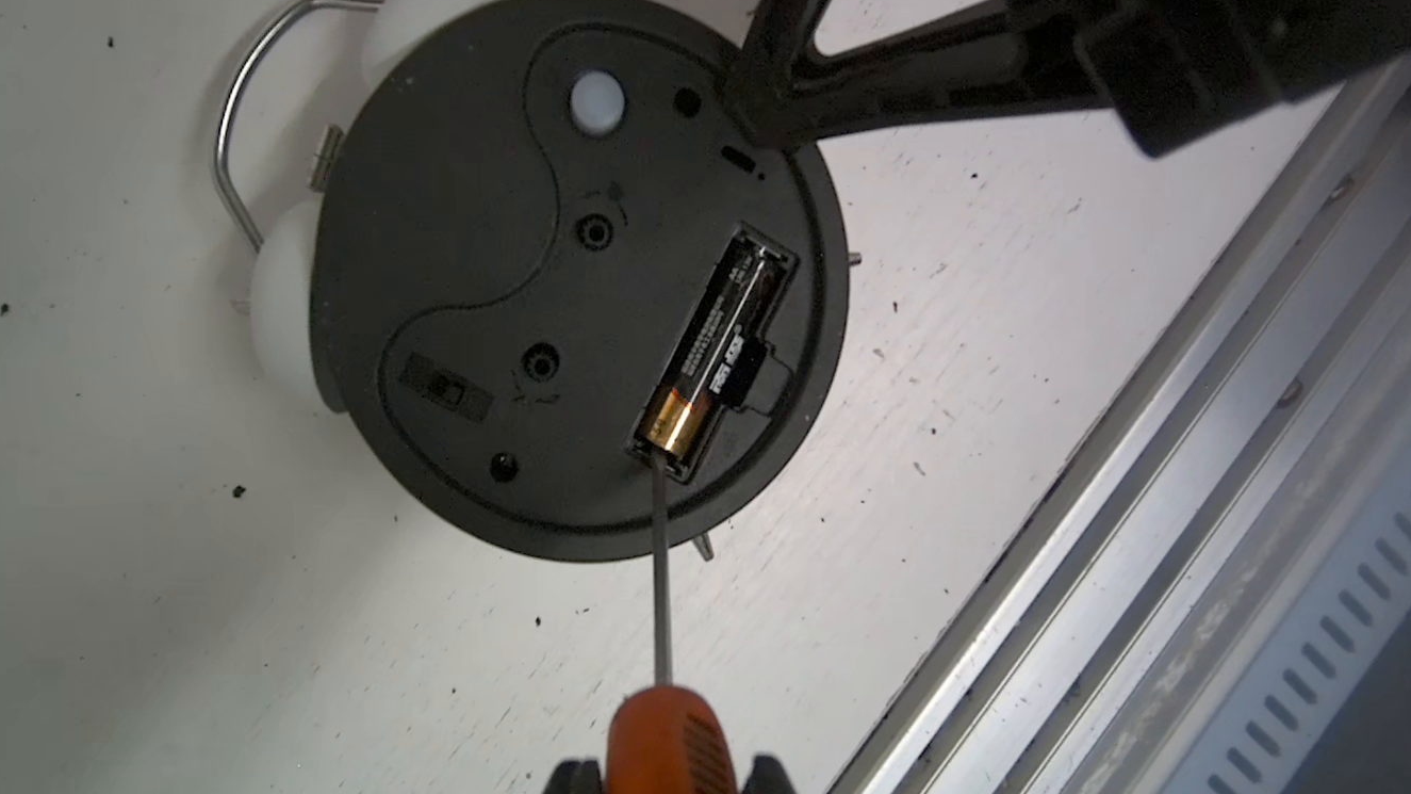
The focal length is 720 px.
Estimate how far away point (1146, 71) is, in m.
0.091
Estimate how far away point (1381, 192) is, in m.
0.241
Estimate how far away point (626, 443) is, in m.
0.155
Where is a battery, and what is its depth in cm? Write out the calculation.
Pixel: (711, 346)
Edges: (664, 465), (776, 242)
Apparent size = √((776 − 664)² + (465 − 242)²) = 250 px
Physical size ≈ 5.1 cm
Distance from the camera = focal length × physical size ÷ apparent size = 720 × 5.1 ÷ 250 = 14.7 cm
